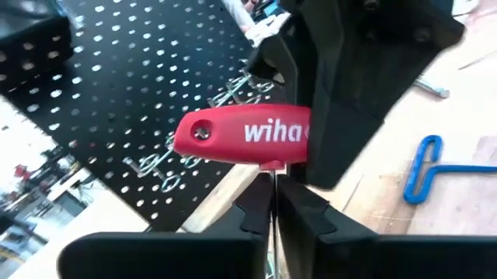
Operator: Please estimate the real-world length of the handle @ (244, 134), taking its longest visible dimension. Give it in m.
Robot: About 0.055 m
Operator: Measure the width of the handle @ (244, 134) from the image. Give it in m.
Robot: About 0.025 m
Operator: Can you tell me which is farther away, the handle @ (244, 134) or the blue hex key @ (415, 198)?
Robot: The blue hex key
